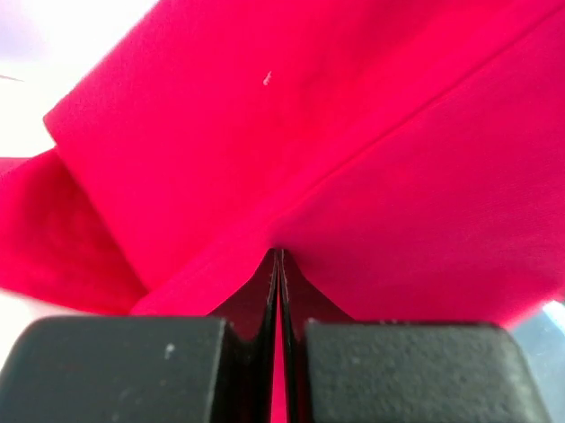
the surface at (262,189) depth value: 16.4 cm
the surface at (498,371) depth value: 3.1 cm
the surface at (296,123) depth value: 15.2 cm
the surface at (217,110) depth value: 15.8 cm
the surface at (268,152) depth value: 15.9 cm
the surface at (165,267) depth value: 19.0 cm
